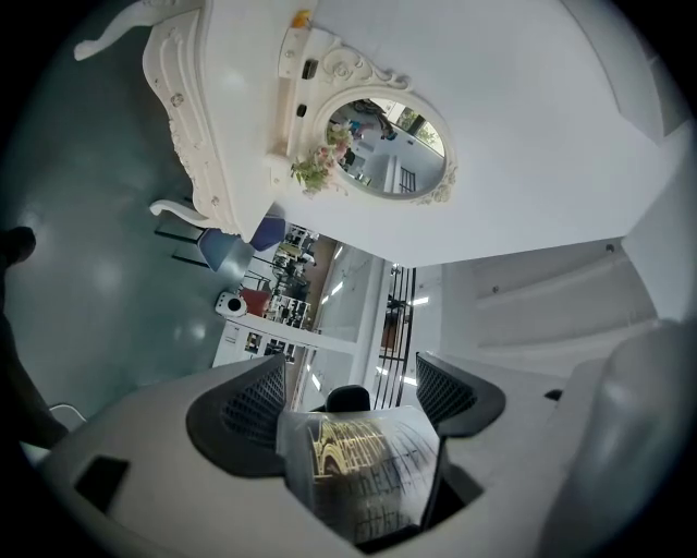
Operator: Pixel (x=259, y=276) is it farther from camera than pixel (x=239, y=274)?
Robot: Yep
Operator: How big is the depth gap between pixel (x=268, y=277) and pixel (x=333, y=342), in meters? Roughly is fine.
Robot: About 0.8 m
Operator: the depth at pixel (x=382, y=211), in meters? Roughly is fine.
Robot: About 0.9 m
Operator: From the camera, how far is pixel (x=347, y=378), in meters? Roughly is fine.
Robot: About 2.8 m
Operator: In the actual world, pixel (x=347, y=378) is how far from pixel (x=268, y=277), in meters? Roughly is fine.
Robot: About 2.8 m
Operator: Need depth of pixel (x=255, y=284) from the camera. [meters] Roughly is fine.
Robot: About 3.4 m
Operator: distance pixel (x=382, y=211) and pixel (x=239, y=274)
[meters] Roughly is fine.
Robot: About 2.6 m
